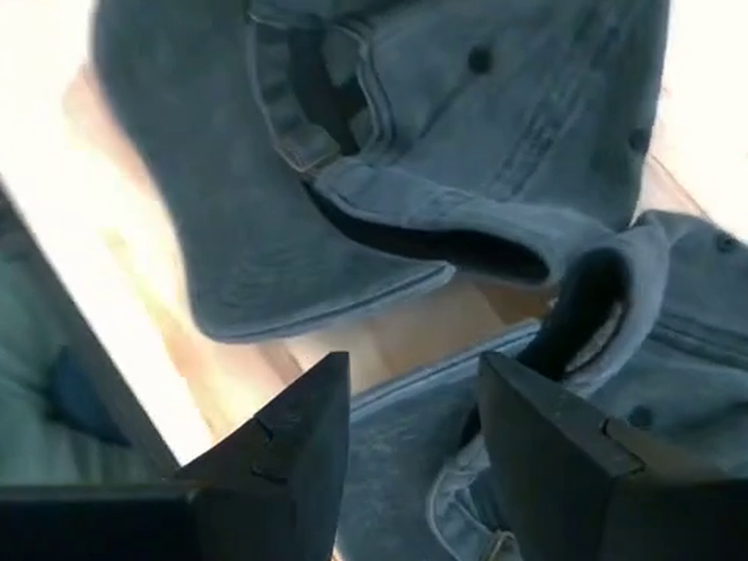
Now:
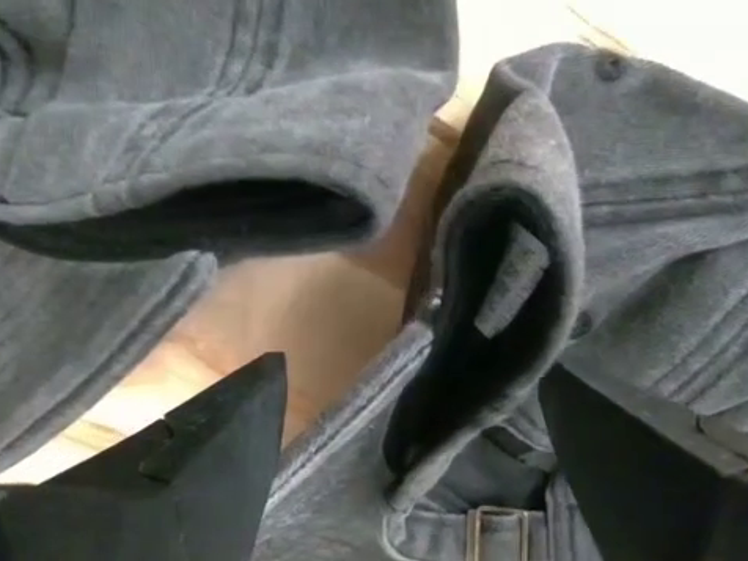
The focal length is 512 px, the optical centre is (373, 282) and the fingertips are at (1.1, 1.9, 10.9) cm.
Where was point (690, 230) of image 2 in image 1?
out of view
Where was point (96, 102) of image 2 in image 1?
[417, 176]
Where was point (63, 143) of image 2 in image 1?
[397, 189]
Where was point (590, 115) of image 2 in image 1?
[702, 269]
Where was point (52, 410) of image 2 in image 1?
[324, 315]
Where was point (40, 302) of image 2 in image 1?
[342, 261]
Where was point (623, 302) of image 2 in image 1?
[684, 417]
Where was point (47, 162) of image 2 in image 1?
[385, 194]
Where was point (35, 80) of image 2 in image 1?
[386, 154]
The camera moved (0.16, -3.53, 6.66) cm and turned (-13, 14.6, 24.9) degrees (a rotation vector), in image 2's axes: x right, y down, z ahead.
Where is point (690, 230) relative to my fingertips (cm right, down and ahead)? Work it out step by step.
Match in image 1: out of view, so can't triangulate
Estimated depth ≈ 10.4 cm
Right of the camera = (x - centre x) * depth / focal length = (690 - 373) * 10.4 / 512 = 6.4 cm
Down from the camera = (y - centre y) * depth / focal length = (230 - 282) * 10.4 / 512 = -1.1 cm
Offset = (right, down, depth) - fingertips = (6.4, -1.1, 10.4) - (1.1, 1.9, 10.9) = (5.3, -3.0, -0.5) cm
Would closing now pinch that exact spot? no
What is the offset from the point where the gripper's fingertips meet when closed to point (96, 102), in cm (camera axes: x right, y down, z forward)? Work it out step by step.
Match in image 1: (417, 176)
Lens distortion: small
Corrected for the turn = (417, 176) rotated by (13, -14.6, -24.9) degrees = (206, 66)
Disparity in x = 206 - 96 = 110 px
Pixels from centre = 206 - 373 = -167 px
Depth = (focal length * move right - pixels from centre * move ahead) / disparity = (512 * 0.16 - (-167) * 6.66) / 110 = (81.92 - (-1112.22)) / 110 = 1194.14 / 110 = 10.9 cm
Right of the camera = (x - centre x) * depth / focal length = (96 - 373) * 10.9 / 512 = -5.9 cm
Down from the camera = (y - centre y) * depth / focal length = (102 - 282) * 10.9 / 512 = -3.8 cm
Offset = (right, down, depth) - fingertips = (-5.9, -3.8, 10.9) - (1.1, 1.9, 10.9) = (-7.0, -5.7, 0.0) cm
Would closing now pinch that exact spot? no
